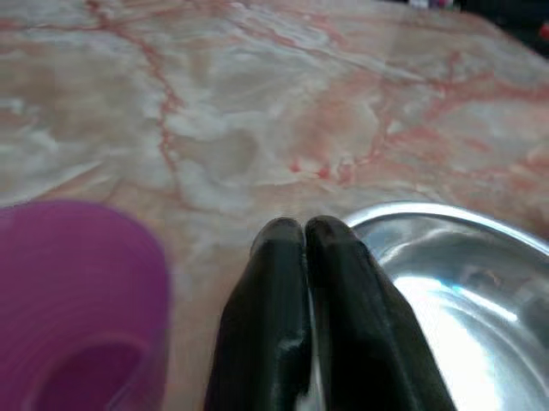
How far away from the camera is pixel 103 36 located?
404 millimetres

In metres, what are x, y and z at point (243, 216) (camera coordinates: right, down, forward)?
(-0.022, 0.008, 0.228)

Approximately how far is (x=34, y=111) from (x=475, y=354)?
35.0cm

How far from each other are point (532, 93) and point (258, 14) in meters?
0.402

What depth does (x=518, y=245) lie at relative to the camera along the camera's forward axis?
18.0 cm

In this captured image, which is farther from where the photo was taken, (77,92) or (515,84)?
(515,84)

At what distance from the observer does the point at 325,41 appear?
0.486m

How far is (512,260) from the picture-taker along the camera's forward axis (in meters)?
0.181

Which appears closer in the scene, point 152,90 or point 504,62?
point 152,90

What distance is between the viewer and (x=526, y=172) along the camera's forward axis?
31.1cm

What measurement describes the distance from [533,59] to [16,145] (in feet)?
2.332

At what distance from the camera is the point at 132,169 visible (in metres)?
0.245

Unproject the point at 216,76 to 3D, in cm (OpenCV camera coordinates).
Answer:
(-6.4, -13.6, 36.6)

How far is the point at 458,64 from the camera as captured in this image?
0.495 meters

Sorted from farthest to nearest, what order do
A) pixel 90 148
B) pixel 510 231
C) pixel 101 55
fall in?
pixel 101 55 > pixel 90 148 > pixel 510 231

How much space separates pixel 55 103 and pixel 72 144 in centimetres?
6.6

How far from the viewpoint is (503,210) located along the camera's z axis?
26.8 centimetres

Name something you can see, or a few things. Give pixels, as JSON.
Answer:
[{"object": "purple cup", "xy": [68, 283]}]
